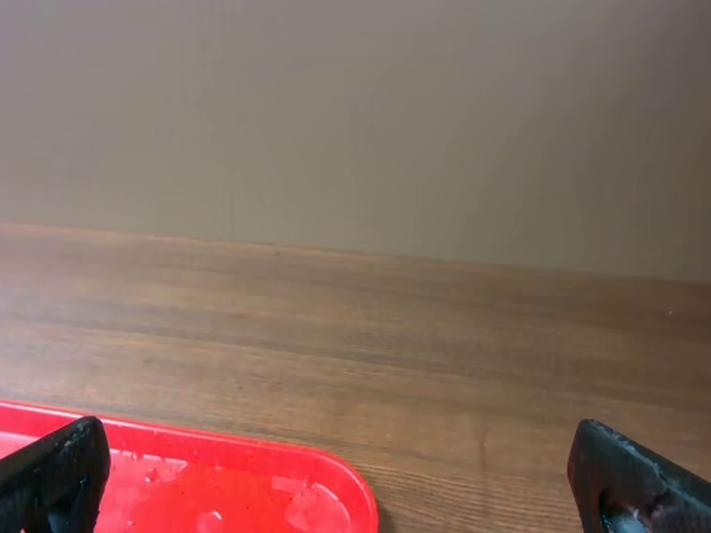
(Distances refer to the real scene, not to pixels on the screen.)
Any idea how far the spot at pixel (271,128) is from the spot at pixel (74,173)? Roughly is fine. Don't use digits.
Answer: twenty-eight centimetres
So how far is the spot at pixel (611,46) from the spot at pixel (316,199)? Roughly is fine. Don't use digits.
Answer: thirty-six centimetres
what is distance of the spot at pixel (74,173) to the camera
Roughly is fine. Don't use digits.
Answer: sixty-two centimetres
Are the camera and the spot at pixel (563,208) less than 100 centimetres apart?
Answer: yes
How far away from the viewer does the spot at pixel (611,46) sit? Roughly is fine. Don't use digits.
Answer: fifty-one centimetres
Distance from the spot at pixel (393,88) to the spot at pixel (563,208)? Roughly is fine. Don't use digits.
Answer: twenty-five centimetres
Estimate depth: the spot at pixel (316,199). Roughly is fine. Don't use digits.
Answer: sixty-one centimetres
